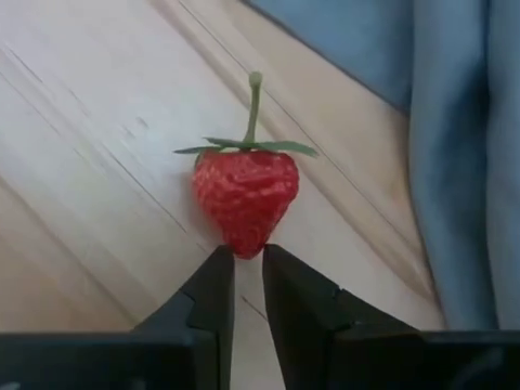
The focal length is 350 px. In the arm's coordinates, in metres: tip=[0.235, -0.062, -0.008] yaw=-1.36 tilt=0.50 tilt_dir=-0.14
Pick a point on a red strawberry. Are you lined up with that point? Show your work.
Red strawberry: at (245, 195)
Going straight down, the gripper lands at: (249, 257)
Error right in the picture ≈ -0.004 m
Error up in the picture ≈ 0.018 m
Picture right, in the arm's axes = (cos(yaw), sin(yaw)) = (cos(-1.36), sin(-1.36)) = (0.209, -0.978)
Picture up, in the arm's axes = (-sin(yaw), cos(yaw)) = (0.978, 0.209)
Move = error right × picture right + error up × picture up = -0.004 × (0.209, -0.978) + 0.018 × (0.978, 0.209) = (0.017, 0.008) m
Goal = tip + move = (0.235, -0.062) + (0.017, 0.008) = (0.252, -0.054) m
Length of the move = √(0.017² + 0.008²) = 0.019 m
Lined up (within 0.02 m)? 0.019 < 0.02, so yes
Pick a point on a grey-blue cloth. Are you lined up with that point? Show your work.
Grey-blue cloth: at (484, 152)
Going straight down, the gripper lands at: (249, 257)
Error right in the picture ≈ 0.087 m
Error up in the picture ≈ 0.037 m
Picture right, in the arm's axes = (cos(yaw), sin(yaw)) = (cos(-1.36), sin(-1.36)) = (0.209, -0.978)
Picture up, in the arm's axes = (-sin(yaw), cos(yaw)) = (0.978, 0.209)
Move = error right × picture right + error up × picture up = 0.087 × (0.209, -0.978) + 0.037 × (0.978, 0.209) = (0.054, -0.077) m
Goal = tip + move = (0.235, -0.062) + (0.054, -0.077) = (0.289, -0.139) m
Length of the move = √(0.054² + (-0.077)²) = 0.094 m
Lined up (within 0.02 m)? 0.094 ≥ 0.02, so no
